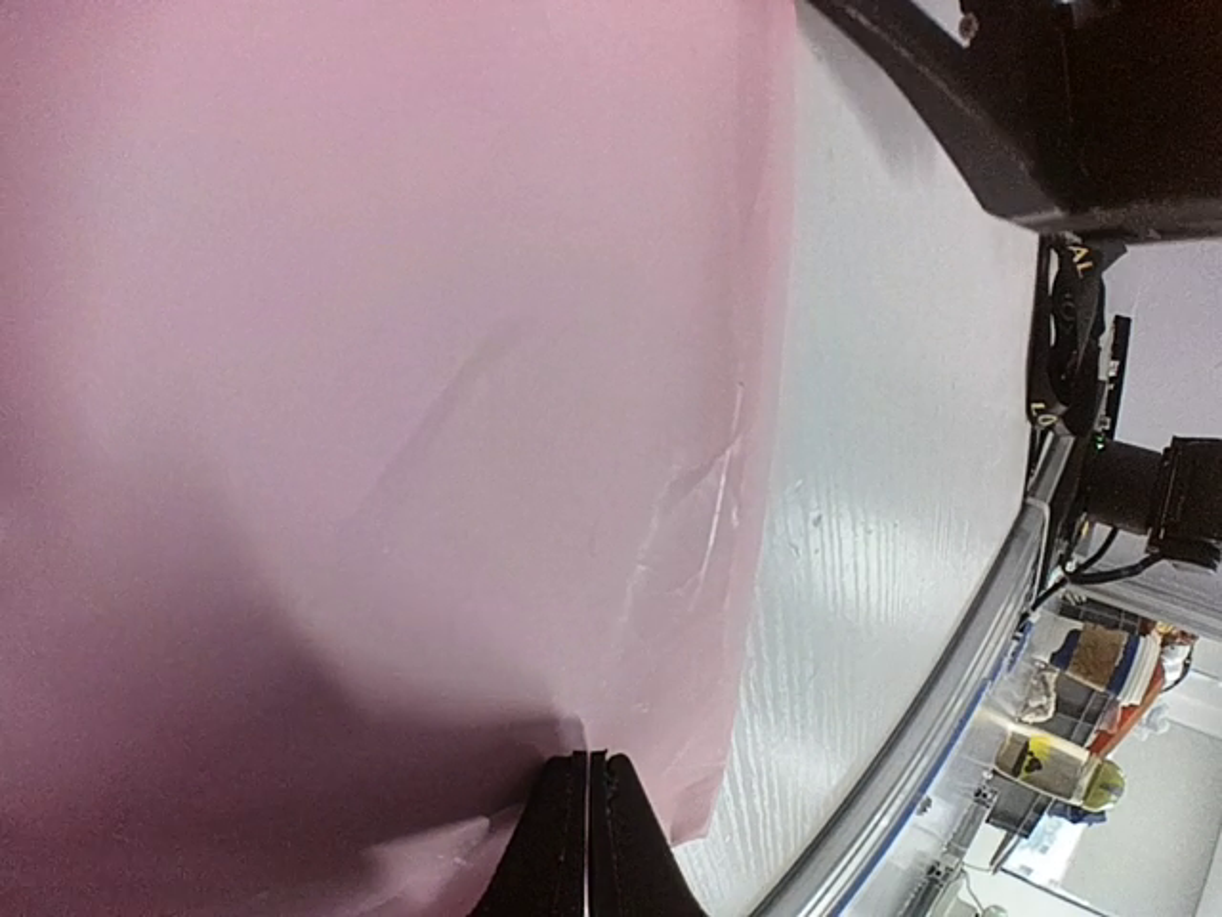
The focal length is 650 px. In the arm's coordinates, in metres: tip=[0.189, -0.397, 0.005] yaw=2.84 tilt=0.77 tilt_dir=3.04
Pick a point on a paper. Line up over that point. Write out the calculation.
Paper: pixel (382, 383)
Going straight down, the gripper lands at: (572, 757)
Error right in the picture: about -0.024 m
Error up in the picture: about 0.065 m
Picture right, in the arm's axes = (cos(yaw), sin(yaw)) = (cos(2.84), sin(2.84)) = (-0.955, 0.297)
Picture up, in the arm's axes = (-sin(yaw), cos(yaw)) = (-0.297, -0.955)
Move = error right * picture right + error up * picture up = -0.024 * (-0.955, 0.297) + 0.065 * (-0.297, -0.955) = (0.004, -0.069) m
New position = tip + move = (0.189, -0.397) + (0.004, -0.069) = (0.193, -0.466) m
Distance to move = sqrt(0.004^2 + (-0.069)^2) = 0.069 m
Lined up already (within 0.02 m)? 0.069 >= 0.02, so no
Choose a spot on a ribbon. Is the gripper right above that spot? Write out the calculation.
Ribbon: pixel (1045, 335)
Going straight down, the gripper lands at: (572, 757)
Error right in the picture: about 0.274 m
Error up in the picture: about 0.051 m
Picture right, in the arm's axes = (cos(yaw), sin(yaw)) = (cos(2.84), sin(2.84)) = (-0.955, 0.297)
Picture up, in the arm's axes = (-sin(yaw), cos(yaw)) = (-0.297, -0.955)
Move = error right * picture right + error up * picture up = 0.274 * (-0.955, 0.297) + 0.051 * (-0.297, -0.955) = (-0.277, 0.033) m
New position = tip + move = (0.189, -0.397) + (-0.277, 0.033) = (-0.088, -0.364) m
Distance to move = sqrt((-0.277)^2 + 0.033^2) = 0.279 m
Lined up (within 0.02 m)? 0.279 >= 0.02, so no
